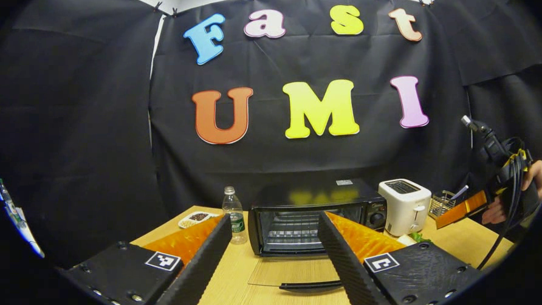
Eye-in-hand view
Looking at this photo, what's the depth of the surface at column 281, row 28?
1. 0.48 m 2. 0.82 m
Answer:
2.
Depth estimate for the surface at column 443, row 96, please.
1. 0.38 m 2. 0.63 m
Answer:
2.
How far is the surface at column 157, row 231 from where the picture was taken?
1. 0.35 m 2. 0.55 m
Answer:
2.
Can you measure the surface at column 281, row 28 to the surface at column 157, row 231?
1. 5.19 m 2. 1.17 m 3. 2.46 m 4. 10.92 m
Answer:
2.
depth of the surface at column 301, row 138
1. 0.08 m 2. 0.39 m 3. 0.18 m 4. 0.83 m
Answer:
4.
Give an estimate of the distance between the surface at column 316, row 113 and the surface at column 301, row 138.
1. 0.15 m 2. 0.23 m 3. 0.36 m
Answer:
1.
